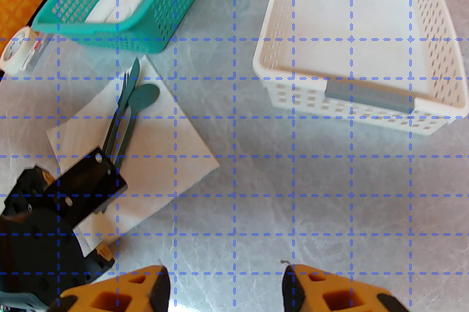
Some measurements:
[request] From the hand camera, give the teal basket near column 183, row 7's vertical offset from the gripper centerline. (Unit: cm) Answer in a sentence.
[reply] You need 7.4 cm up.
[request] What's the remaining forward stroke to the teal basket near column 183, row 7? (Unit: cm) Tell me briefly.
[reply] Approximately 35.7 cm.
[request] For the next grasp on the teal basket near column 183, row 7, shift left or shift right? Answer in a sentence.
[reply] I'm going with left.
